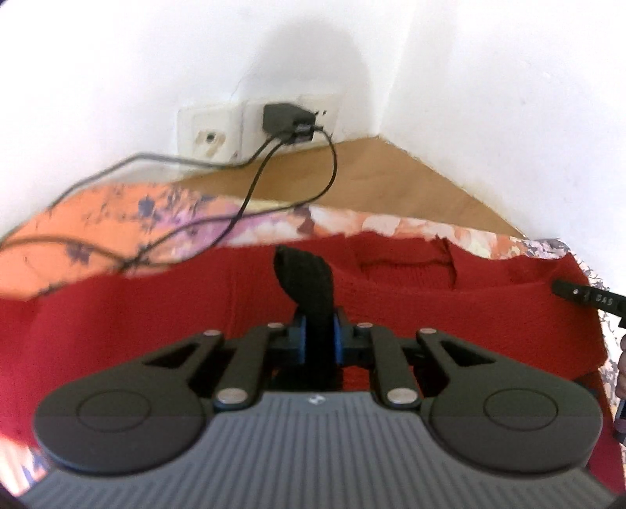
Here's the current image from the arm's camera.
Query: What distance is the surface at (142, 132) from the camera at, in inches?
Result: 10.7in
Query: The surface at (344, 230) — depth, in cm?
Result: 30.8cm
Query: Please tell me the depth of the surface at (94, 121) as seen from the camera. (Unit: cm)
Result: 22.1cm
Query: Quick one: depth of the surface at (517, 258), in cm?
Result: 33.1cm
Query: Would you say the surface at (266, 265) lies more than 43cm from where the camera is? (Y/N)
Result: N
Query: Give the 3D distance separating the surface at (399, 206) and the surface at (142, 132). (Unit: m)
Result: 0.350m
